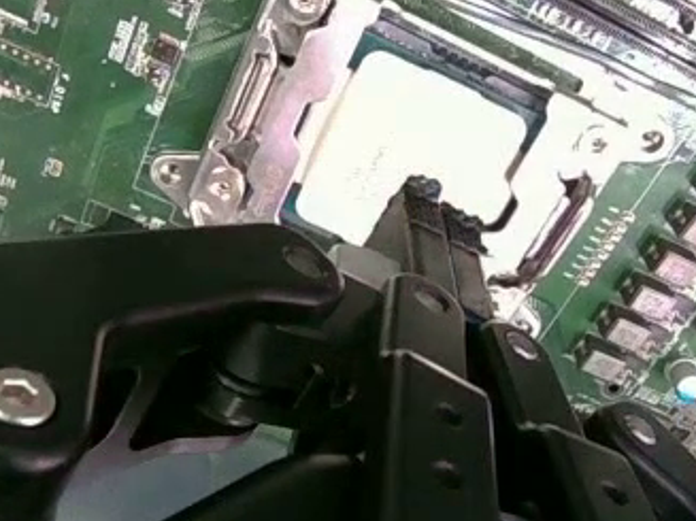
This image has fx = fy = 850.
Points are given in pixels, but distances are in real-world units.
pixel <350, 239>–pixel <45, 358> distance: 12.3 centimetres
nearest pick (pixel <45, 358>, pixel <350, 239>): pixel <45, 358>
3D dist pixel <67, 315> to pixel <413, 475>: 3.7 centimetres
closest to lens, pixel <186, 449> or pixel <413, 475>: pixel <413, 475>
pixel <260, 337> range from camera: 10.5 centimetres
nearest pick (pixel <67, 315>, pixel <273, 156>): pixel <67, 315>
